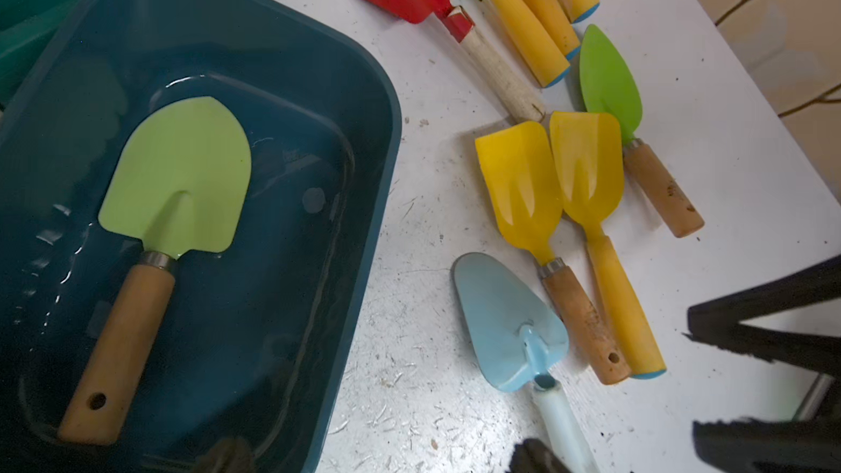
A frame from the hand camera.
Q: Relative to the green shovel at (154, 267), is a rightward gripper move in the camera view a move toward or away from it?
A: away from
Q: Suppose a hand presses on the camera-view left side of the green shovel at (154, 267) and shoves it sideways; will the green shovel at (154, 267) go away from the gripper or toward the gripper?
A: toward the gripper
